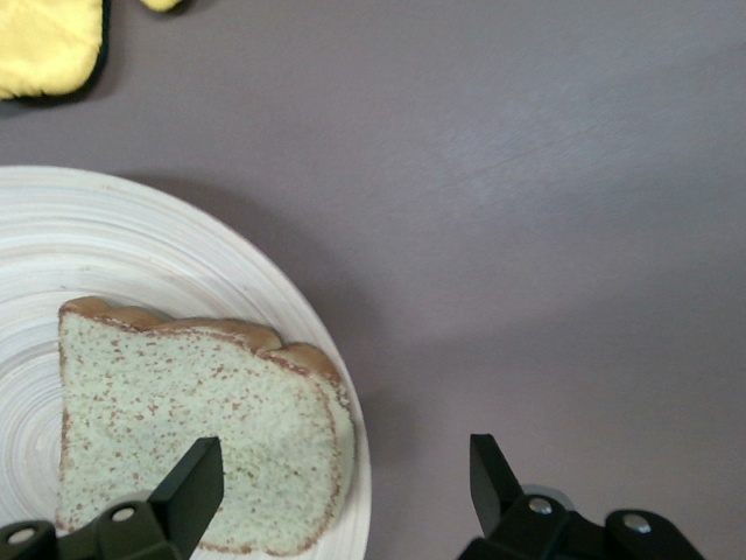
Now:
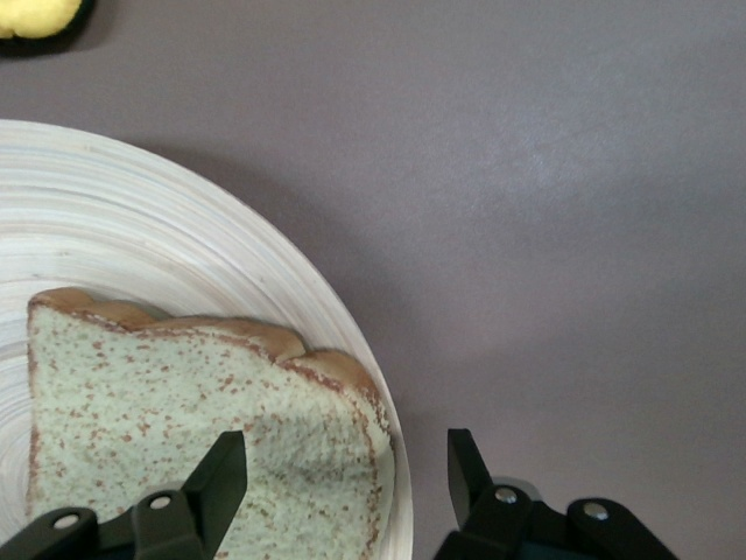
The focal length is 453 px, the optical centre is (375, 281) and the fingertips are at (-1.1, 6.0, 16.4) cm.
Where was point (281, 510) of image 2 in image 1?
[263, 472]
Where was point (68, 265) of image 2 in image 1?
[89, 278]
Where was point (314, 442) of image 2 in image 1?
[287, 416]
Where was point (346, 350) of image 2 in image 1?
[314, 343]
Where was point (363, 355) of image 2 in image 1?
[327, 347]
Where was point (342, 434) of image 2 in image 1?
[309, 409]
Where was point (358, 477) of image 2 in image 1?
[322, 444]
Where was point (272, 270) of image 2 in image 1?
[253, 280]
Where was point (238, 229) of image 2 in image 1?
[225, 249]
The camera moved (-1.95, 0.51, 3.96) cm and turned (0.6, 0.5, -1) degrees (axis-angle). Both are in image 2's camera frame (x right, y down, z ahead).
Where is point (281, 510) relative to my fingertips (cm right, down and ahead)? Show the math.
Same point in image 1: (263, 472)
Lens distortion: small
With the camera's turn undone = (263, 472) rotated by (-0.6, -0.5, 1) degrees = (255, 476)
Parallax in y = 476 - 510 = -34 px
Pixels from centre = 476 - 281 = 195 px
Depth = (focal length · move down - pixels from centre · move ahead) / parallax = (453 · 0.51 - 195 · 3.96) / (-34) = (231.03 - 772.2) / (-34) = -541.17 / (-34) = 15.9 cm
Right of the camera = (x - centre x) · depth / focal length = (281 - 375) · 15.9 / 453 = -3.3 cm
Down from the camera = (y - centre y) · depth / focal length = (510 - 281) · 15.9 / 453 = 8.0 cm
From the fingertips = (right, down, depth) - fingertips = (-3.3, 8.0, 15.9) - (-1.1, 6.0, 16.4) = (-2.2, 2.0, -0.5) cm
Between the fingers? no
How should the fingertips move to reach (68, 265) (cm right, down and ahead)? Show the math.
Same point in image 1: (89, 278)
Lens distortion: small
With the camera's turn undone = (89, 278) rotated by (-0.6, -0.5, 1) degrees = (84, 278)
Parallax in x = 84 - 68 = 16 px
Pixels from centre = 84 - 375 = -291 px
Depth = (focal length · move right - pixels from centre · move ahead) / parallax = (453 · (-1.95) - (-291) · 3.96) / 16 = (-883.35 - (-1152.36)) / 16 = 269.01 / 16 = 16.8 cm
Right of the camera ≈ -11.6 cm
Down from the camera ≈ -0.6 cm
From the fingertips = (right, down, depth) - fingertips = (-11.6, -0.6, 16.8) - (-1.1, 6.0, 16.4) = (-10.5, -6.6, 0.4) cm
Between the fingers? no
